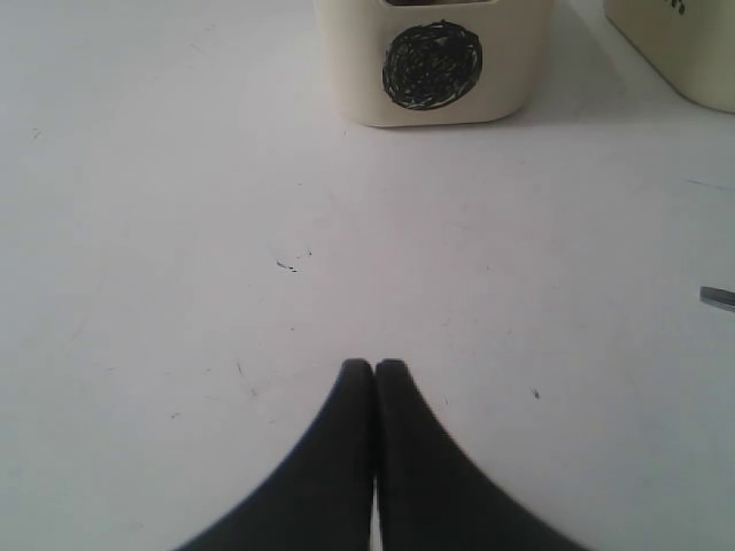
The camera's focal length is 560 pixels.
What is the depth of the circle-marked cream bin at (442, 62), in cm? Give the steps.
True span: about 14.9 cm
Edges: (327, 63), (538, 63)
Span in the image = 538 - 327 = 211 px
Distance from the camera = focal length * true span / span in the image = 560 * 14.9 / 211 = 39.5 cm
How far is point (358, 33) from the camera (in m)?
0.369
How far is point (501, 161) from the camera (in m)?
0.393
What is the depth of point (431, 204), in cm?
36.1
